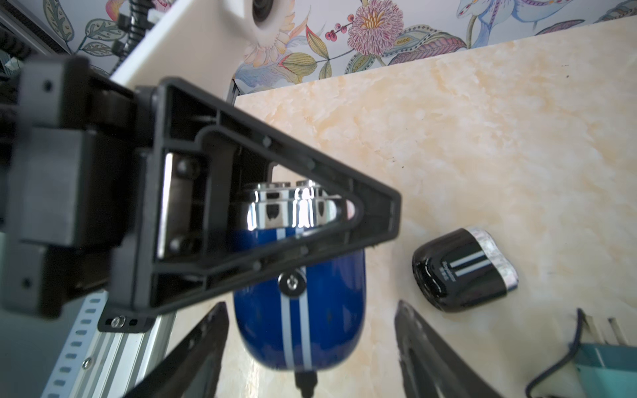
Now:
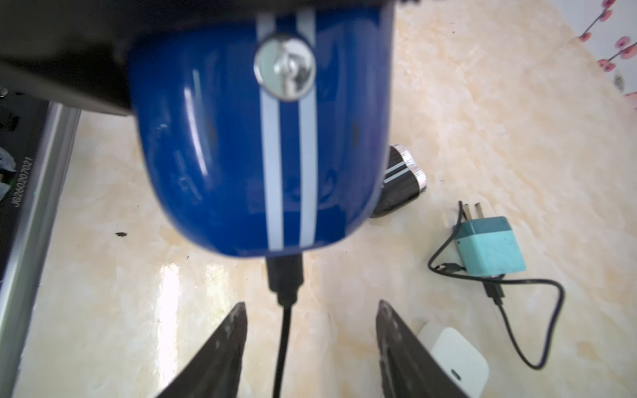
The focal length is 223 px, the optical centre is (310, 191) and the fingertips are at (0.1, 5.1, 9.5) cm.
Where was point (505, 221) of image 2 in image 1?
out of view
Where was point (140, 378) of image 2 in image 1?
out of view
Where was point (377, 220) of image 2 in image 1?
[451, 315]
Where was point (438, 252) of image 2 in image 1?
[544, 376]
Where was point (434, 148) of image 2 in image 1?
[537, 228]
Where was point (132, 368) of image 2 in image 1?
out of view
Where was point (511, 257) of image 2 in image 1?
out of view
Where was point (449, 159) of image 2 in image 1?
[563, 242]
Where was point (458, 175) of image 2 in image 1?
[578, 268]
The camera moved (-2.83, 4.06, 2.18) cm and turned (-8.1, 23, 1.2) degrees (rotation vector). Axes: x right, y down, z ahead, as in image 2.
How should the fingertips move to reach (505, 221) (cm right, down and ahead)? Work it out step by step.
Match in image 1: out of view, so can't triangulate
Depth: about 20.2 cm
Right of the camera: about 17.7 cm
Down from the camera: about 2.5 cm
From the fingertips = (right, down, depth) - fingertips = (17.7, 2.5, 20.2) - (0.1, 5.1, 9.5) = (17.6, -2.6, 10.7) cm
Between the fingers? no
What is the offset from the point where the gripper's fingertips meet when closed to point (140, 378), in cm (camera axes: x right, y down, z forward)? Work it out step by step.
Match in image 1: out of view, so can't triangulate
Depth: about 15.8 cm
Right of the camera: about -12.1 cm
Down from the camera: about 12.5 cm
From the fingertips = (right, down, depth) - fingertips = (-12.1, 12.5, 15.8) - (0.1, 5.1, 9.5) = (-12.2, 7.4, 6.3) cm
Between the fingers? no
